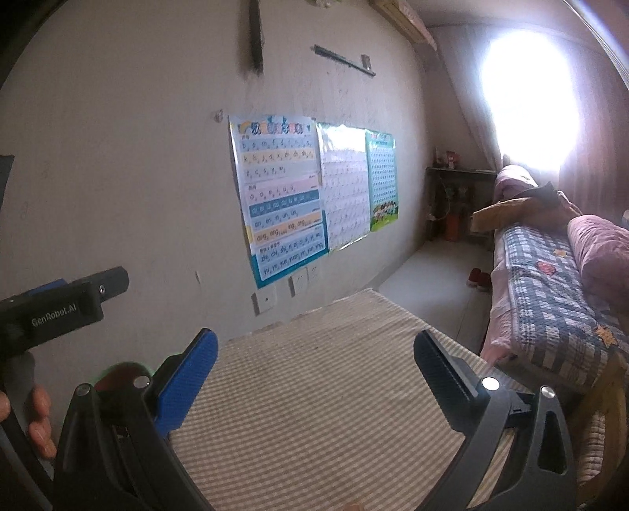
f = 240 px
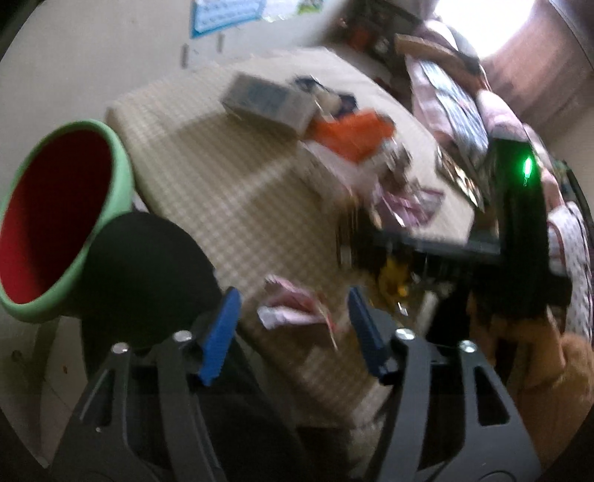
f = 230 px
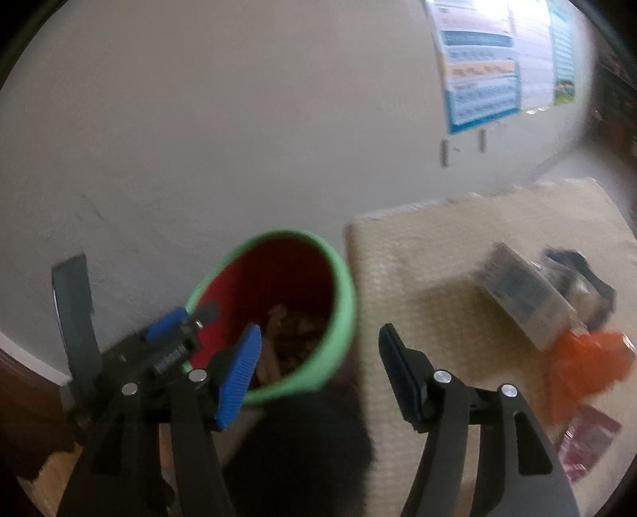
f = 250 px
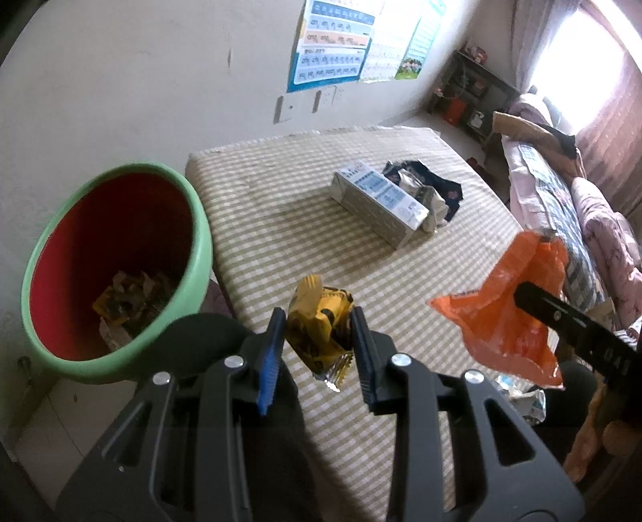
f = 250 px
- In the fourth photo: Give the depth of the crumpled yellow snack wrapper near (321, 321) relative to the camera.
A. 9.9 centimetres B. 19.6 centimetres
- A
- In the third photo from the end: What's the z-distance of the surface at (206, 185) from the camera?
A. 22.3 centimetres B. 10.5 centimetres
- A
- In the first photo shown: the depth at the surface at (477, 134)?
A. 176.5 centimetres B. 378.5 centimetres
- A
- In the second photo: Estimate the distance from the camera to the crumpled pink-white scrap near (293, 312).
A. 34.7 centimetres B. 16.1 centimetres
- B
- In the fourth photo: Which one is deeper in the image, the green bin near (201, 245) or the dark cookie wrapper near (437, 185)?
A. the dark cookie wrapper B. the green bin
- A
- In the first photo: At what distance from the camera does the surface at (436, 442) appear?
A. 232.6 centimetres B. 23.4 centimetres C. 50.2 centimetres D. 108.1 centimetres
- B
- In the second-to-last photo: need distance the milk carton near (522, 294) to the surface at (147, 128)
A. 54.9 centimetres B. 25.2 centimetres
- A
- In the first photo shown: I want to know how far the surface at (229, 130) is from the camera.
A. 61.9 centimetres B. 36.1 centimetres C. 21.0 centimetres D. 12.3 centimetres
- A
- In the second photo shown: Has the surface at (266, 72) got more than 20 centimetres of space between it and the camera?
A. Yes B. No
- A
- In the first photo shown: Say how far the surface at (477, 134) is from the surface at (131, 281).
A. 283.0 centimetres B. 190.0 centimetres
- A
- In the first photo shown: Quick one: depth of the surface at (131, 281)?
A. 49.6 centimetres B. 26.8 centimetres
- A
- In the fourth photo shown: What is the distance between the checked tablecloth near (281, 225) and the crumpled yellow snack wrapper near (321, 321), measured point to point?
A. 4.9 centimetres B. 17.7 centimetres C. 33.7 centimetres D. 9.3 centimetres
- B
